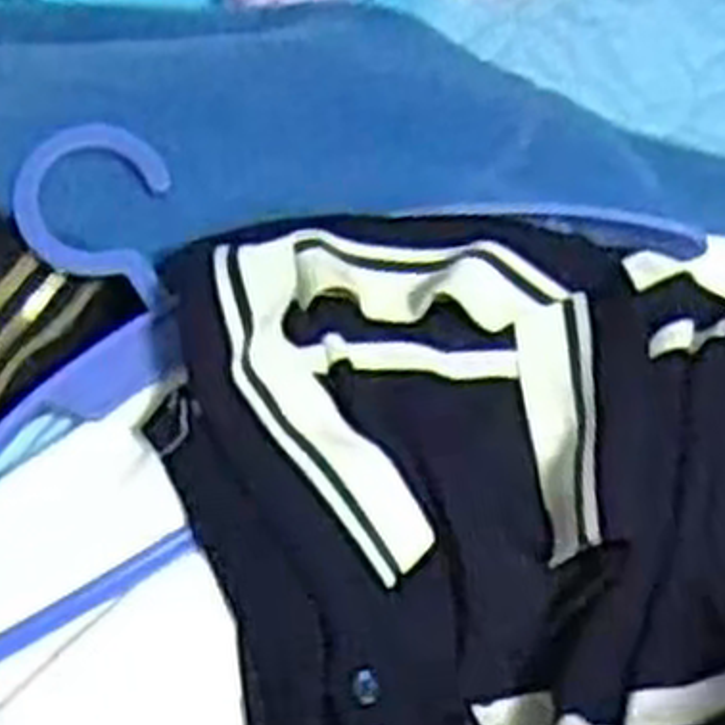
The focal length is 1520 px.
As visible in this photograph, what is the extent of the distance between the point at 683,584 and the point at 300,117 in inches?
9.91

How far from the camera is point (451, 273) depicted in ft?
1.948

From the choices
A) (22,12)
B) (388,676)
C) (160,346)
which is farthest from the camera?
(22,12)

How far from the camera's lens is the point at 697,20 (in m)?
0.809

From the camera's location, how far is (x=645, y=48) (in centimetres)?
80.3

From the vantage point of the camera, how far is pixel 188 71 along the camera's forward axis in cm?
66.0

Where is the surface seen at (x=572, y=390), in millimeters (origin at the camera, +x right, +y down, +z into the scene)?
(81, 11, 600)

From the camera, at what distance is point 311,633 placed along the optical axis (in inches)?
21.69

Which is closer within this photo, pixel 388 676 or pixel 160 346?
pixel 388 676

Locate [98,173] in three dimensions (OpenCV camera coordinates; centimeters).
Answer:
(-10.8, -7.7, 62.4)

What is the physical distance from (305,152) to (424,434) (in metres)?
0.141

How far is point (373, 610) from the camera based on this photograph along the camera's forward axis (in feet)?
1.816

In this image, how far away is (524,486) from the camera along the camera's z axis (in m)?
0.592

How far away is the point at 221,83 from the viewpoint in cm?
65.7

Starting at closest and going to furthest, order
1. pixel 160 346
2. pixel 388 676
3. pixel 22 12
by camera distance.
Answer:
pixel 388 676
pixel 160 346
pixel 22 12

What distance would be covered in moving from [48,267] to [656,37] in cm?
36.2

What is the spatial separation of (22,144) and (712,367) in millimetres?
294

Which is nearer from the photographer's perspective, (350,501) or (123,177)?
(350,501)

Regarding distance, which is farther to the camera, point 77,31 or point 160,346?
point 77,31

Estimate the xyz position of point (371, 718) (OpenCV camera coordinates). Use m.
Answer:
(0.003, 0.129, 0.545)

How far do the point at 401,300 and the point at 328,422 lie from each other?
0.194 feet

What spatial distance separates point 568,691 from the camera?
1.858 ft

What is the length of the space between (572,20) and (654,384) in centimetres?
27.3
